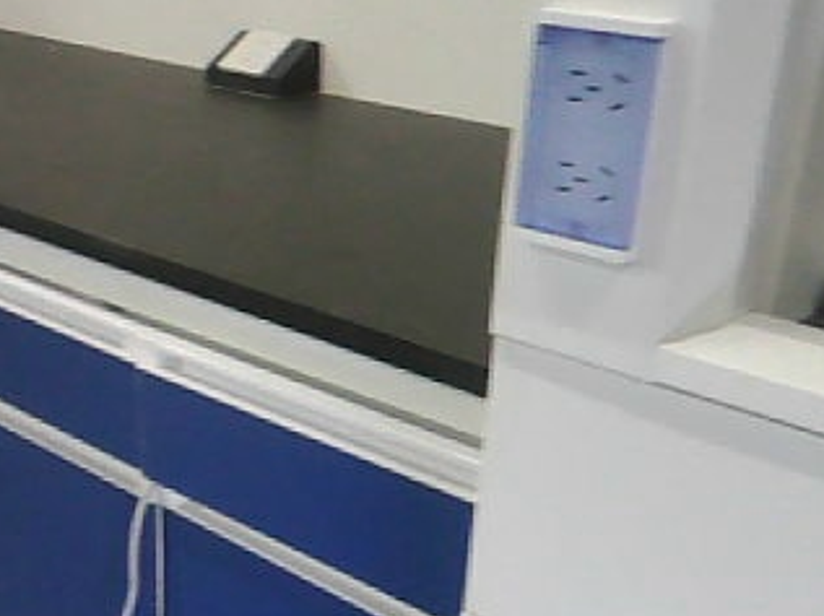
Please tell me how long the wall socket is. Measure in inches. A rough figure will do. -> 4 inches.
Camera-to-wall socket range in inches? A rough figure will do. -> 24 inches.
